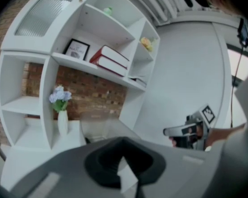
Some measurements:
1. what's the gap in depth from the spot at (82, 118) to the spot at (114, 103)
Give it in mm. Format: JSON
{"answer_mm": 405}
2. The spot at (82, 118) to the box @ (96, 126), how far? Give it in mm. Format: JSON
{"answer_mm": 135}
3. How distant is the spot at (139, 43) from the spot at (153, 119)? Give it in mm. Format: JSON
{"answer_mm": 842}
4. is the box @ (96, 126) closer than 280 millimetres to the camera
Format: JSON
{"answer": false}
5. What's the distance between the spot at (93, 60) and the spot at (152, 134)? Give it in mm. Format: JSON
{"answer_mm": 1009}
